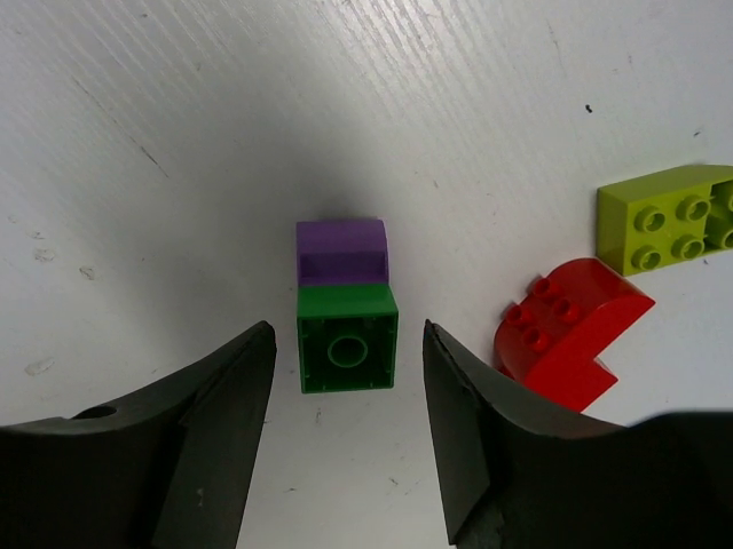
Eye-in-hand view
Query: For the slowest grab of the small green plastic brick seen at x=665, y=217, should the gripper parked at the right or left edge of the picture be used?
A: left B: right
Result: A
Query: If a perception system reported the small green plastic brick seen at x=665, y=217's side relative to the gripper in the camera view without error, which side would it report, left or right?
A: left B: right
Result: B
